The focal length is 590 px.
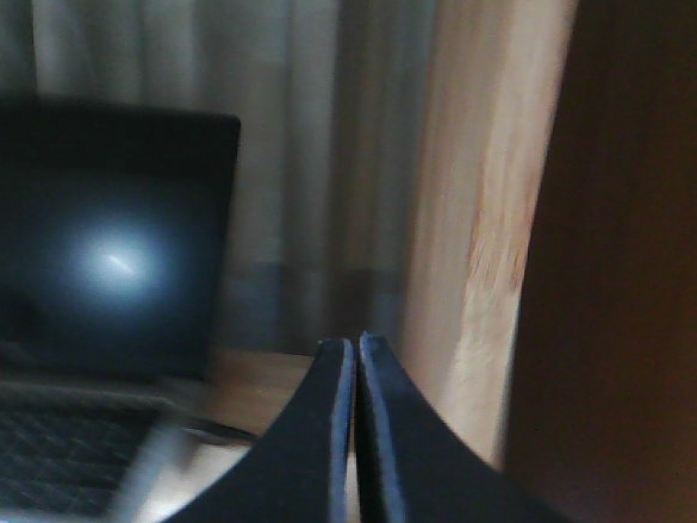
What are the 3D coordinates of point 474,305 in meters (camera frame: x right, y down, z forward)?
(0.053, 0.018, 0.246)

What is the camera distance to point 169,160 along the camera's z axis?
1.586 feet

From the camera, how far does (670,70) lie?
15.03 inches

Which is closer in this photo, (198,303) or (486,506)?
(486,506)

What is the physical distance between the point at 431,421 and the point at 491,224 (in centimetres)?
16.0

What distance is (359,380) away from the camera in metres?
0.10

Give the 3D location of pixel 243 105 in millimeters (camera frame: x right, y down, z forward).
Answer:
(-108, -161, 600)

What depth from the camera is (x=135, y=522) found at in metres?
0.32

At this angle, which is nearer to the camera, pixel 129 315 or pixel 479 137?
pixel 479 137

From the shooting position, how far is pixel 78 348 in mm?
479

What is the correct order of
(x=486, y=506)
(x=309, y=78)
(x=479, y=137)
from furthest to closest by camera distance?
(x=309, y=78) > (x=479, y=137) > (x=486, y=506)

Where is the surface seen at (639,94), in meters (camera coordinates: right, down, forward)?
(0.198, -0.114, 0.398)

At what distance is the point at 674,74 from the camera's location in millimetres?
379

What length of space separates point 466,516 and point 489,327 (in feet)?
0.63

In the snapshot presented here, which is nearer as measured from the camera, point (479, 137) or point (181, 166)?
point (479, 137)

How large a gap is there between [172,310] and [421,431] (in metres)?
0.43

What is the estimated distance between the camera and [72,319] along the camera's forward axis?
481mm

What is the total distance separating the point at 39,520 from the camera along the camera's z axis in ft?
1.03

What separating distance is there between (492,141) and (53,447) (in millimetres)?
319

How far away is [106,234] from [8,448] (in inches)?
7.03

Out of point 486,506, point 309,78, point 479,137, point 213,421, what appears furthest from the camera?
point 309,78

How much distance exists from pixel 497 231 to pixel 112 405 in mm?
311

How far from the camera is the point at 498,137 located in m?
0.23
